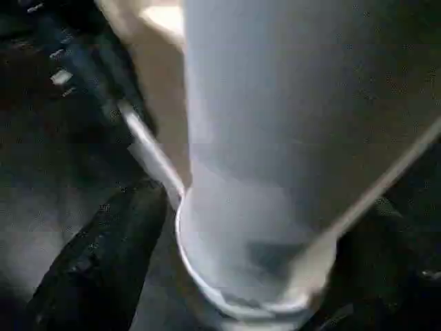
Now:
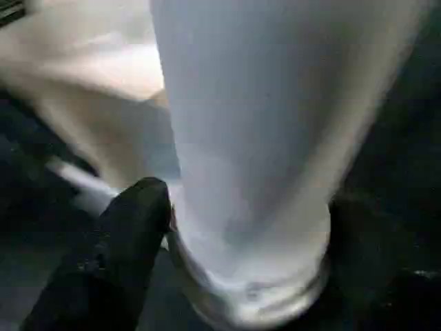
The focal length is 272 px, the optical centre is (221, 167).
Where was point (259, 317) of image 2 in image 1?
out of view
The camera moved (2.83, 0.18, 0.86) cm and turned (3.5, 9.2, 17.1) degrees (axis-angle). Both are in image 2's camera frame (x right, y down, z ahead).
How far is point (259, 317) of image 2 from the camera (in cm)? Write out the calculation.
Same point in image 1: out of view, so can't triangulate
Depth by eye ≈ 8.3 cm
